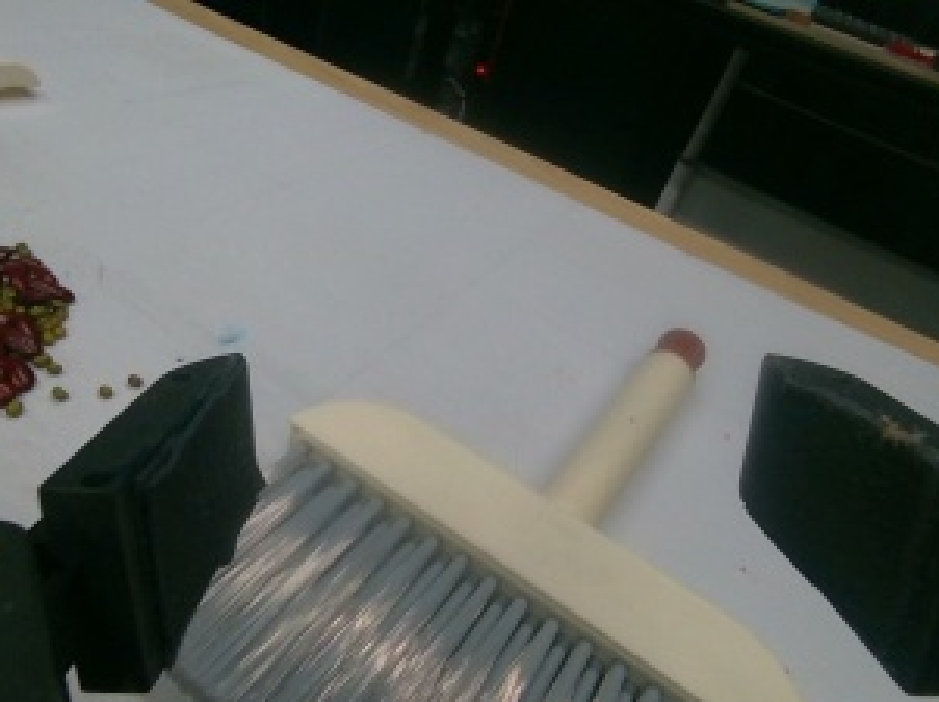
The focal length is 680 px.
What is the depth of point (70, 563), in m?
0.064
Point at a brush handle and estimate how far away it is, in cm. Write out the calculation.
Pixel: (594, 475)
Edges: (609, 408), (655, 442)
Size in pixels = sqrt((655 - 609)^2 + (442 - 408)^2) = 57 px
True size: about 2.1 cm
Distance from the camera = focal length * true size / size in pixels = 680 * 2.1 / 57 = 25.1 cm
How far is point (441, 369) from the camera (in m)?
0.275
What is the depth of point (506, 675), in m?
0.168
